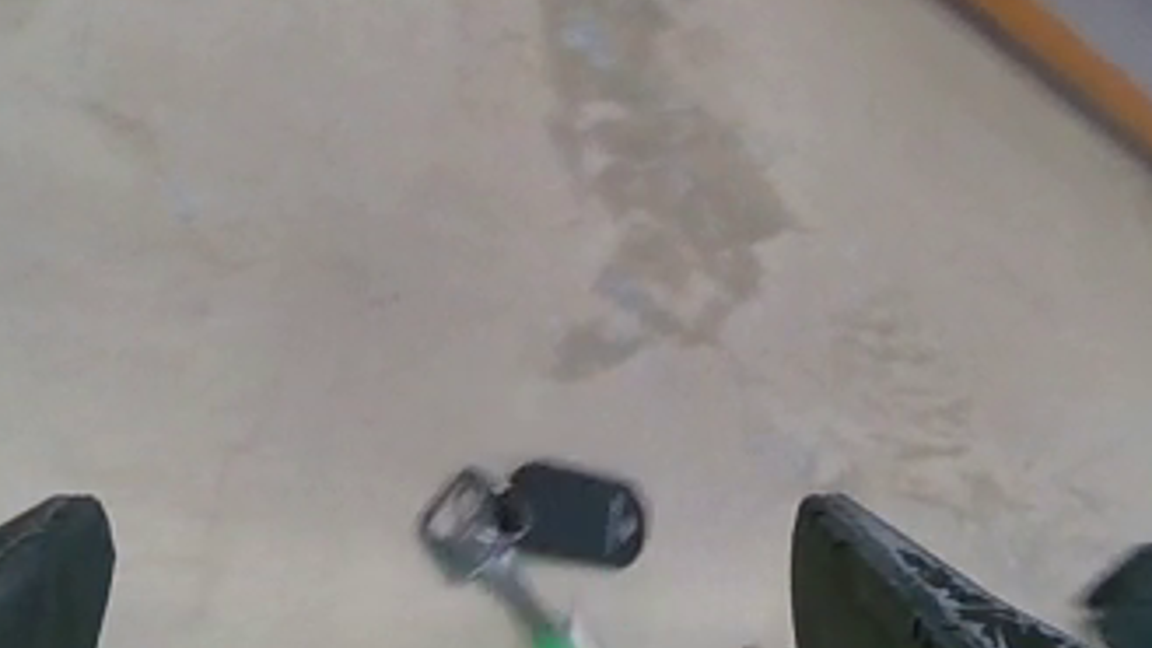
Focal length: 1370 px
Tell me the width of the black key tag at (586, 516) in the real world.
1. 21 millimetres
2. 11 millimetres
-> 1.
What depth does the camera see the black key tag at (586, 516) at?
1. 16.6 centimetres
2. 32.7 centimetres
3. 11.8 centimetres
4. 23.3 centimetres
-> 2.
